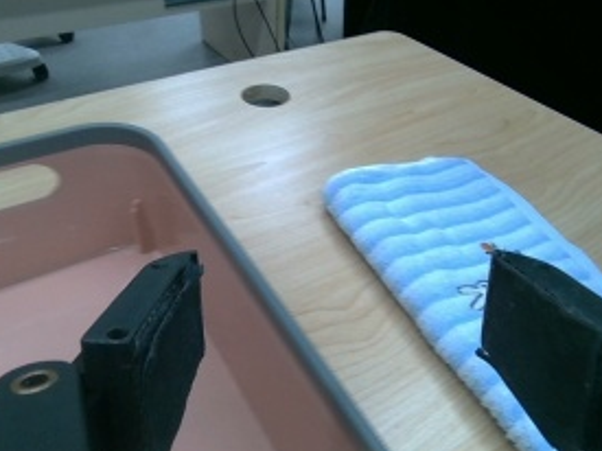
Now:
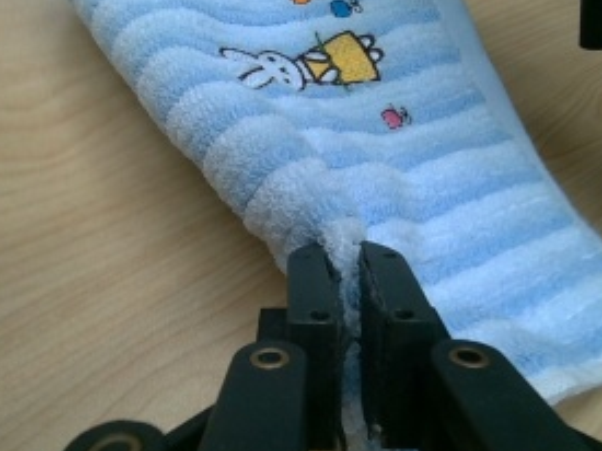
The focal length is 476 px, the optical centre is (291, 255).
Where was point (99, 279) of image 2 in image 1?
[419, 413]
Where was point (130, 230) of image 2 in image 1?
[426, 384]
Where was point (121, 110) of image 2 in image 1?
[397, 305]
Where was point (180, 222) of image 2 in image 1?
[451, 378]
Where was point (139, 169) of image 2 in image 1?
[418, 344]
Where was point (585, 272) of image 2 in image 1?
out of view
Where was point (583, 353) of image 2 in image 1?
out of view
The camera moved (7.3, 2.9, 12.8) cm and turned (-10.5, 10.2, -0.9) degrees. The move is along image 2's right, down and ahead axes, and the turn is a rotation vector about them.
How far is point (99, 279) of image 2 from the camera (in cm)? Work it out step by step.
Same point in image 1: (419, 413)
Lens distortion: small
Corrected for the turn = (419, 413) rotated by (10.5, -10.2, 0.9) degrees = (326, 319)
Shift in x = 326 - 99 = 227 px
Pixels from centre = 326 - 291 = 35 px
Depth = (focal length × move right - pixels from centre × move ahead) / shift = (476 × 7.3 - 35 × 12.8) / 227 = (3474.8 - 448) / 227 = 3026.8 / 227 = 13.3 cm
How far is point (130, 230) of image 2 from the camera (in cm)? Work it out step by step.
Same point in image 1: (426, 384)
Lens distortion: small
Corrected for the turn = (426, 384) rotated by (10.5, -10.2, 0.9) degrees = (334, 292)
Shift in x = 334 - 130 = 204 px
Pixels from centre = 334 - 291 = 43 px
Depth = (focal length × move right - pixels from centre × move ahead) / shift = (476 × 7.3 - 43 × 12.8) / 204 = (3474.8 - 550.4) / 204 = 2924.4 / 204 = 14.3 cm
